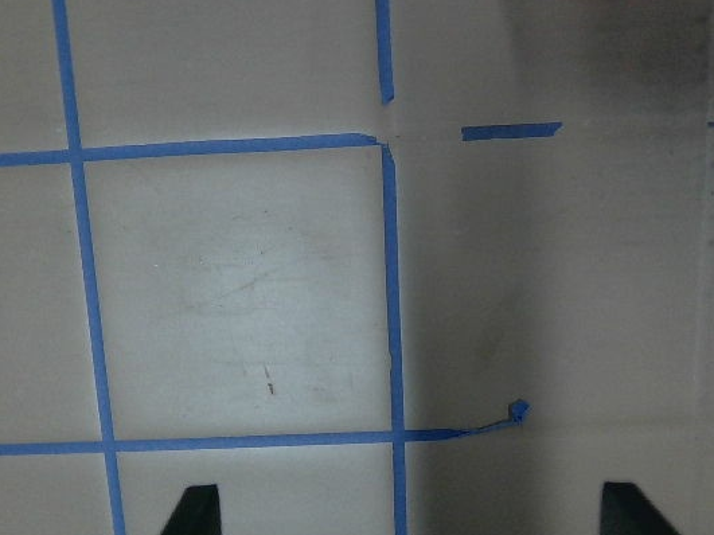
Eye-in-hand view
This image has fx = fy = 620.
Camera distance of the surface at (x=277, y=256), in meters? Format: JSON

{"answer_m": 0.491}

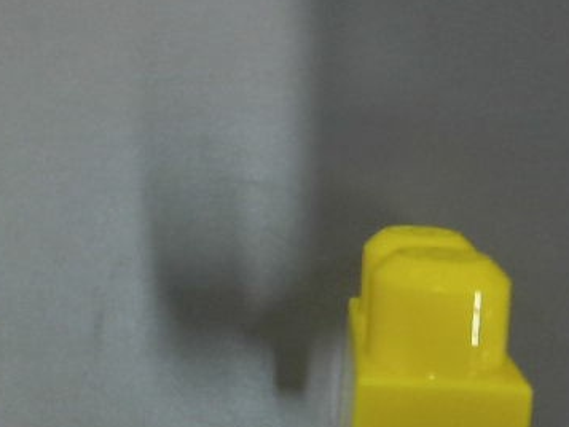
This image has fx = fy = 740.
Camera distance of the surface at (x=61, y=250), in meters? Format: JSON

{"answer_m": 0.190}

